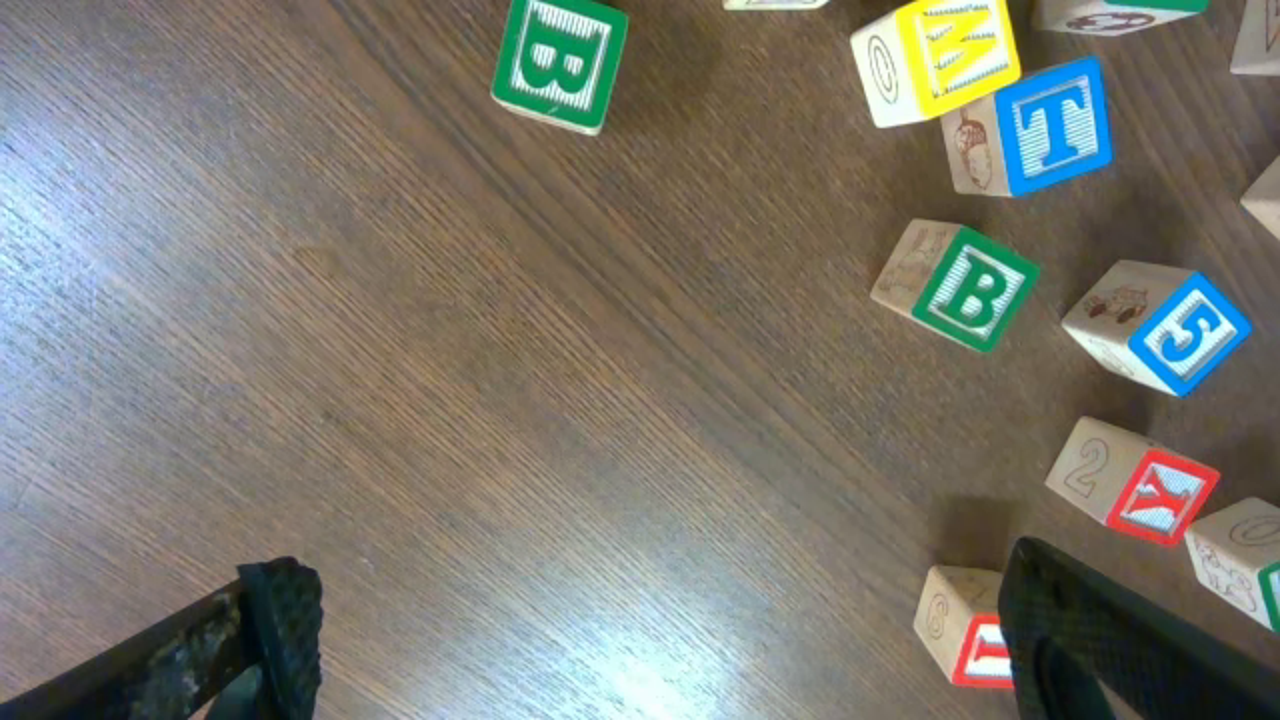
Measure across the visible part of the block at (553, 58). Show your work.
Actual size ~ 2.9 cm
Edge pixels: (503, 46), (614, 73)
Size in pixels = sqrt((614 - 503)**2 + (73 - 46)**2) = 114 px
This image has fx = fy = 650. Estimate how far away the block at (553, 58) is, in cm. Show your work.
Distance = focal length * actual size / size in pixels = 650 * 2.9 / 114 = 16.5 cm
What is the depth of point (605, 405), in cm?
22.8
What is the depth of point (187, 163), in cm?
19.8
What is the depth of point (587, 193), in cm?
20.8
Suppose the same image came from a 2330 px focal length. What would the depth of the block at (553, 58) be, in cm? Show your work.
Distance = focal length * actual size / size in pixels = 2330 * 2.9 / 114 = 59.3 cm
